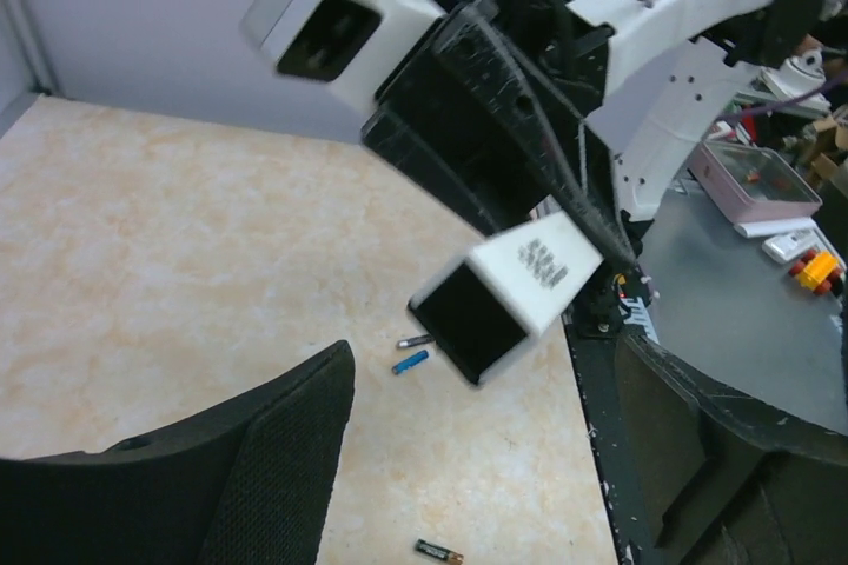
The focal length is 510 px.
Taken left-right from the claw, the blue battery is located 9 cm to the left.
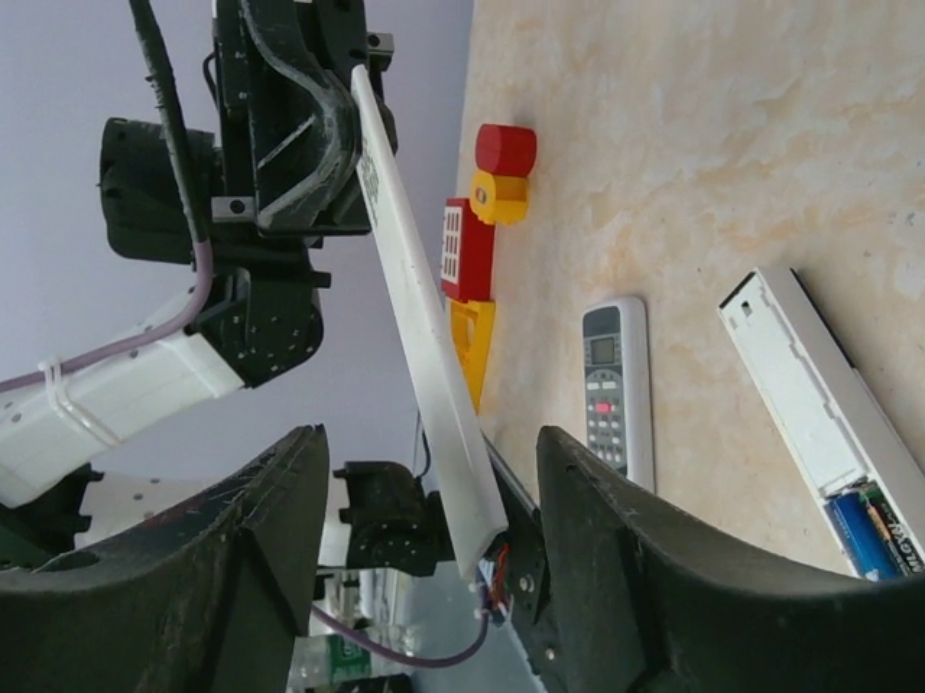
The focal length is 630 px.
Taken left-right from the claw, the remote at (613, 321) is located 10 cm to the right.
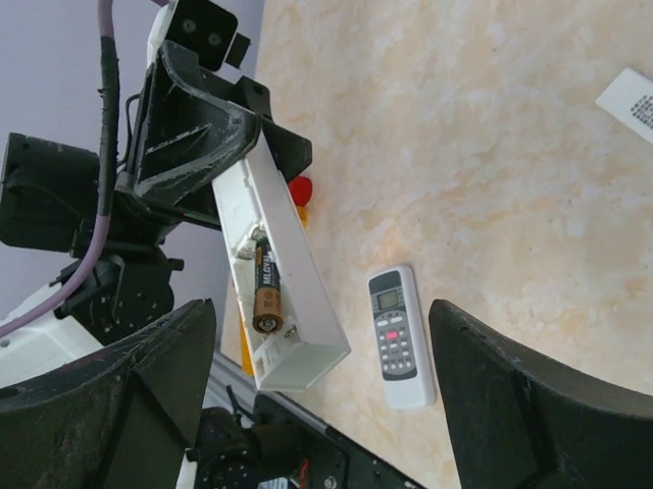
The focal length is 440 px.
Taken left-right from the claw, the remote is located 7 cm to the right.
